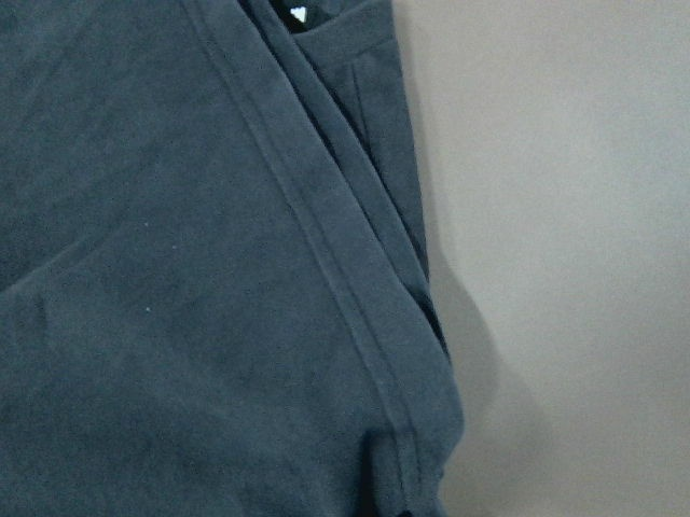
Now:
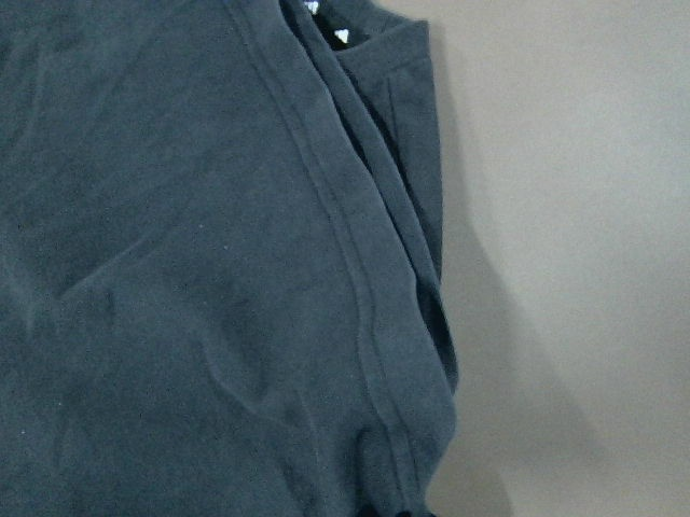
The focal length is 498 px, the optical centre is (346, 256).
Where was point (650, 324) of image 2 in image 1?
[624, 359]
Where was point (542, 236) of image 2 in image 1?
[507, 262]
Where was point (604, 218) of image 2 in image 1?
[573, 243]
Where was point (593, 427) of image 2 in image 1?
[564, 472]
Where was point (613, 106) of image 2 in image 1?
[581, 122]
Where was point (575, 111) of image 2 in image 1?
[540, 128]
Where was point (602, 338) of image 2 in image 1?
[572, 374]
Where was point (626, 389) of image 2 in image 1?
[600, 430]
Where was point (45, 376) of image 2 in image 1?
out of view
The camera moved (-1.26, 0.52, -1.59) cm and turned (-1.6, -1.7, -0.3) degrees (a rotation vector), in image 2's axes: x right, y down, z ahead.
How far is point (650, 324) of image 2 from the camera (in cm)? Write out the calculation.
Match in image 1: (624, 359)
Lens distortion: small
Corrected for the turn = (624, 359) rotated by (1.6, 1.7, 0.3) degrees = (642, 348)
Parallax in y = 348 - 324 = 24 px
Pixels from centre = 348 - 256 = 92 px
Depth = (focal length * move down - pixels from centre * move ahead) / parallax = (498 * 0.52 - 92 * (-1.59)) / 24 = (258.96 - (-146.28)) / 24 = 405.24 / 24 = 16.9 cm
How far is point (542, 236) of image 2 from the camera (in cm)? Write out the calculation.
Match in image 1: (507, 262)
Lens distortion: small
Corrected for the turn = (507, 262) rotated by (1.6, 1.7, 0.3) degrees = (523, 249)
Parallax in x = 523 - 542 = -19 px
Pixels from centre = 523 - 346 = 177 px
Depth = (focal length * move right - pixels from centre * move ahead) / parallax = (498 * (-1.26) - 177 * (-1.59)) / (-19) = (-627.48 - (-281.43)) / (-19) = -346.05 / (-19) = 18.2 cm
